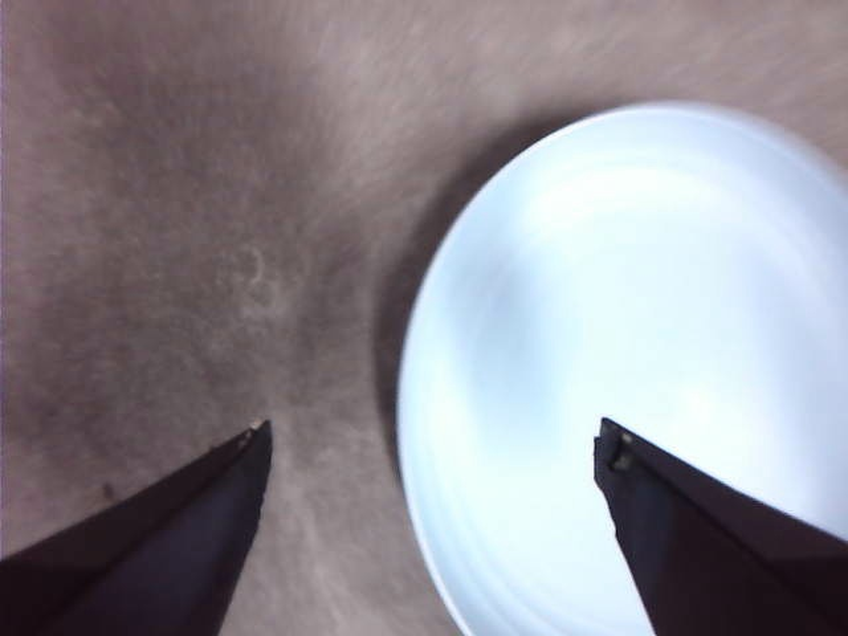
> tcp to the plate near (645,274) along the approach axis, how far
The plate near (645,274) is 0.092 m ahead.
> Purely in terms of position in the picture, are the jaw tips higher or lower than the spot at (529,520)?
In the picture, the jaw tips appear higher than the spot at (529,520).
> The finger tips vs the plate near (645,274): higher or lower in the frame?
In the frame, the finger tips appear lower than the plate near (645,274).
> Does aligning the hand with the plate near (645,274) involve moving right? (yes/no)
Yes.
